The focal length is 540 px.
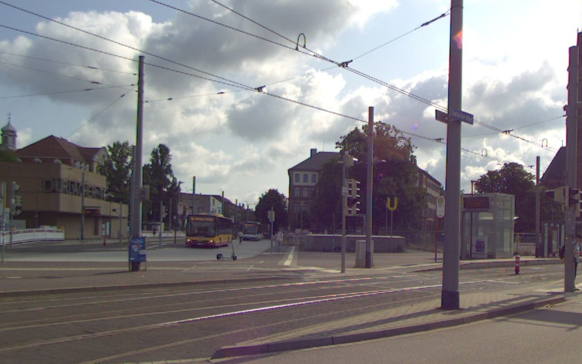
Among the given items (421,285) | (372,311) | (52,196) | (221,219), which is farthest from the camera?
(52,196)

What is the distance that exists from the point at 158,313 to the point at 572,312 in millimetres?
7826

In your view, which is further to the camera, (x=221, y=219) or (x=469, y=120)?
(x=221, y=219)

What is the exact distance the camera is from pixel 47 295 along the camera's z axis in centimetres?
1220

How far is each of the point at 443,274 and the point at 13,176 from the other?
51012mm

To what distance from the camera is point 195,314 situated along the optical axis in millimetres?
9726

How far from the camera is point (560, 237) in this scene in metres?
41.1

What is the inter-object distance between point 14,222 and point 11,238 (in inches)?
331

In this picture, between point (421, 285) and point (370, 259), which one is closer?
point (421, 285)

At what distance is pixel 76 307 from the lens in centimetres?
1036

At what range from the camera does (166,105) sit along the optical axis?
2148 cm

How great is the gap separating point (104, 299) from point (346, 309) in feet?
16.6

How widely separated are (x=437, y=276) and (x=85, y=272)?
11.8 m

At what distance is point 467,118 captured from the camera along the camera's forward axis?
11.1 metres

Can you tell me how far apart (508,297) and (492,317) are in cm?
272

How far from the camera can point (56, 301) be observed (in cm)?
1119

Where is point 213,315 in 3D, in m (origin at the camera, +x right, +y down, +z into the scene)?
(-1.37, 2.28, 9.60)

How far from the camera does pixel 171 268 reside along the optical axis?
62.1 ft

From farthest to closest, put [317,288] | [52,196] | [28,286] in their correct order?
[52,196], [317,288], [28,286]

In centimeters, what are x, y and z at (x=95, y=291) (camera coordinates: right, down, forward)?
(-452, 248, 1291)

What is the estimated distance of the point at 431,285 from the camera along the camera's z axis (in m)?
15.6

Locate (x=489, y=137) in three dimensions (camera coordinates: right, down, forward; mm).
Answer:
(4159, -892, 11069)

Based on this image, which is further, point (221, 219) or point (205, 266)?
point (221, 219)
